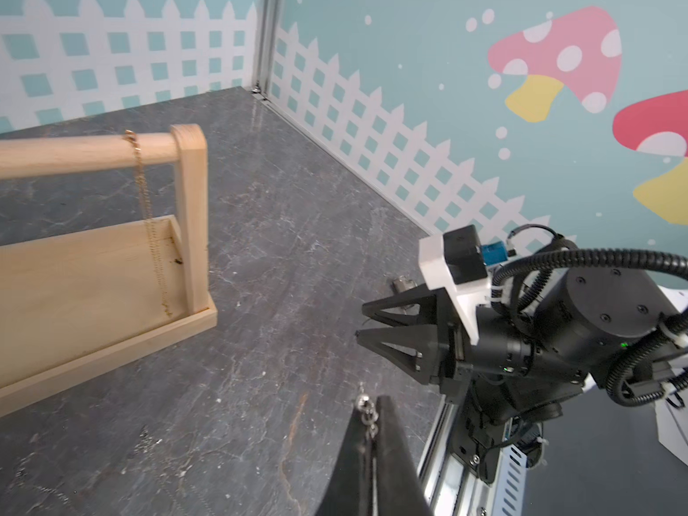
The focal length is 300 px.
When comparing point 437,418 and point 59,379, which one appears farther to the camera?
point 437,418

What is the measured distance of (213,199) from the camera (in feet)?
1.654

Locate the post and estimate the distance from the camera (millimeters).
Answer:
(193, 212), 246 millimeters

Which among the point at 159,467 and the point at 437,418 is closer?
the point at 159,467

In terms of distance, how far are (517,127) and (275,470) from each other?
60.5 centimetres

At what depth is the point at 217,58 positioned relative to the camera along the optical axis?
0.664 metres

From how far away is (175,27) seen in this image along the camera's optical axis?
564 mm

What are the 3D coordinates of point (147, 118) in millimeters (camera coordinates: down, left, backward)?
(-237, 352, -561)

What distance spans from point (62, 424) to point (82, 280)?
14.6 centimetres

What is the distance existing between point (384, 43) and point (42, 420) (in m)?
0.696

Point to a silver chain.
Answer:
(366, 407)

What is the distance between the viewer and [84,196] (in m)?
0.436

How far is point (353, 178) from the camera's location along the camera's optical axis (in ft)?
2.180

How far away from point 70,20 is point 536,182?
0.783 m

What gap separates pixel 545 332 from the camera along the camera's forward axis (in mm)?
233

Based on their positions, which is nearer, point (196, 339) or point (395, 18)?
point (196, 339)

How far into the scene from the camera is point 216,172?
540mm

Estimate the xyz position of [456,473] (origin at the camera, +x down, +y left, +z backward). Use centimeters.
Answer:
(25.7, -14.5, -37.4)

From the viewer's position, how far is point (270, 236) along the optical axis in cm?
49.7
